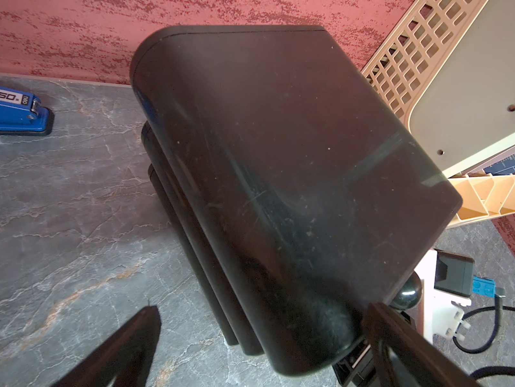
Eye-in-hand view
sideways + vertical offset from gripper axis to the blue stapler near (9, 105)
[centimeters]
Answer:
Shift 26.3 cm to the left and 6.1 cm up.
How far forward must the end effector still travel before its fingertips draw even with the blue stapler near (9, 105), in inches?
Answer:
6.9 in ahead.
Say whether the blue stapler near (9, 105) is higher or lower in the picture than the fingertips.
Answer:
In the picture, the blue stapler near (9, 105) appears higher than the fingertips.
